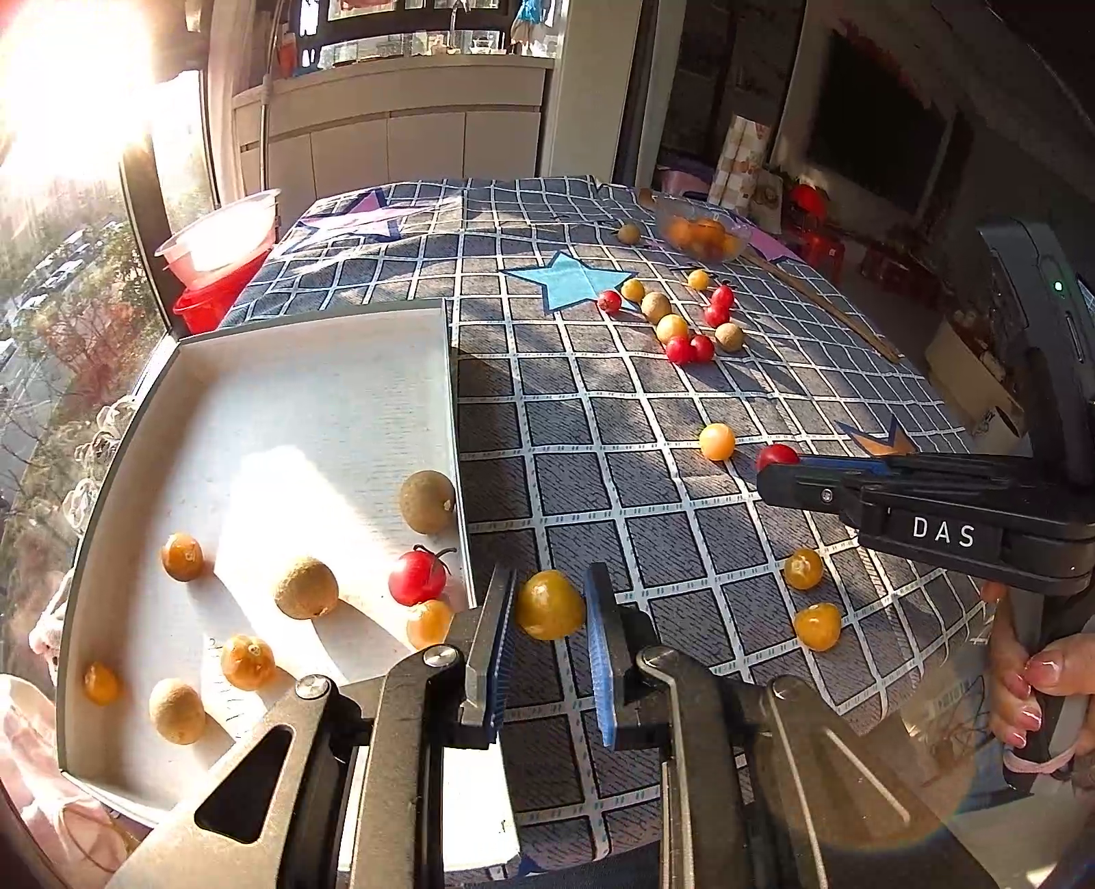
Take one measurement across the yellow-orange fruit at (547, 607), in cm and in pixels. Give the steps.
Actual size: about 1.9 cm
Edge pixels: (525, 580), (569, 635)
Apparent size = sqrt((569 - 525)^2 + (635 - 580)^2) = 70 px
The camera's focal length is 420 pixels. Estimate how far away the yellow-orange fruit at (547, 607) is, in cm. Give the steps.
Distance = focal length * actual size / apparent size = 420 * 1.9 / 70 = 11.4 cm
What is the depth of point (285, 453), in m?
0.199
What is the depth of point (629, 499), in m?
0.210
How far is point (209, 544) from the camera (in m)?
0.157
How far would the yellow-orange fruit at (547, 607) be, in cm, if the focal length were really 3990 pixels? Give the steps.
Distance = focal length * actual size / apparent size = 3990 * 1.9 / 70 = 108.3 cm
